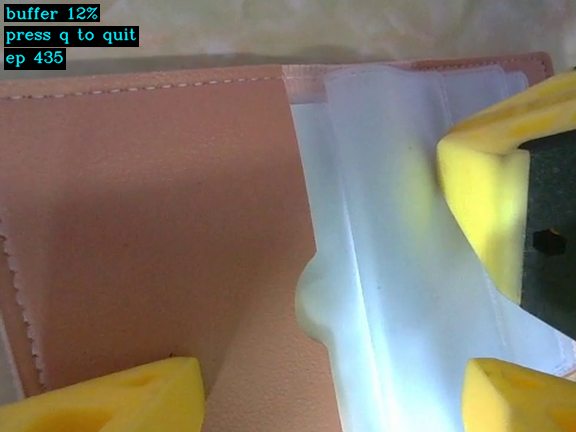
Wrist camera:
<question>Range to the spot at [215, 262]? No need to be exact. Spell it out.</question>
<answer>ten centimetres</answer>
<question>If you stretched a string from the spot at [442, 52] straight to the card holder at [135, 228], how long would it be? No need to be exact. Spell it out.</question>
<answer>ten centimetres</answer>
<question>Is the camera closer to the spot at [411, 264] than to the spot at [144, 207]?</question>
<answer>no</answer>
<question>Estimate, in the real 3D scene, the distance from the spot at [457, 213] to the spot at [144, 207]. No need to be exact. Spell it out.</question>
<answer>seven centimetres</answer>
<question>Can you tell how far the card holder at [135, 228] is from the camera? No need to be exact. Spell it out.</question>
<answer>nine centimetres</answer>
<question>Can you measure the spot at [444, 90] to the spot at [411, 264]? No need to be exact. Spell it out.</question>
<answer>five centimetres</answer>
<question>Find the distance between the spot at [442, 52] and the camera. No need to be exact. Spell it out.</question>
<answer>thirteen centimetres</answer>
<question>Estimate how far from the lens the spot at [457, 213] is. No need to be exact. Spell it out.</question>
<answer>eleven centimetres</answer>
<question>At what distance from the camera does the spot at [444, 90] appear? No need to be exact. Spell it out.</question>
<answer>thirteen centimetres</answer>
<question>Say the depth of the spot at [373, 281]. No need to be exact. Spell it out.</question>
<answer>eleven centimetres</answer>
